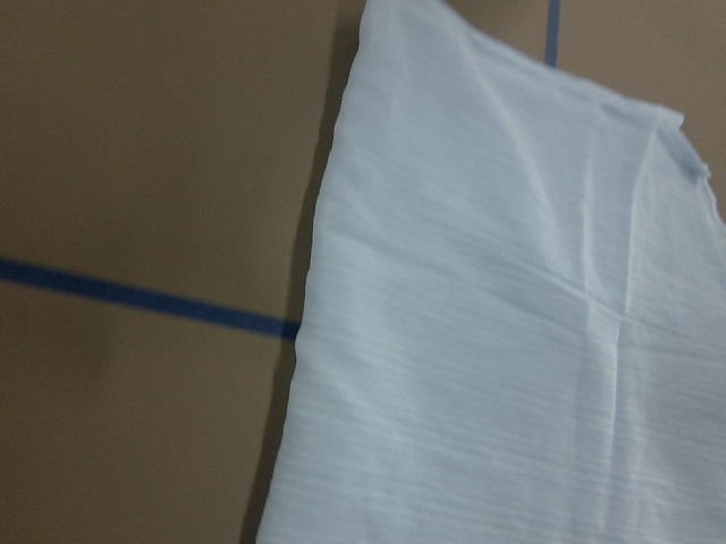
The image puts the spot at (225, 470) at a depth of 23.8 cm.
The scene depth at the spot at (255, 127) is 27.7 cm.
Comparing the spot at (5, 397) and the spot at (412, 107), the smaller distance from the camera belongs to the spot at (5, 397).
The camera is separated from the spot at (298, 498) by 24.7 cm.
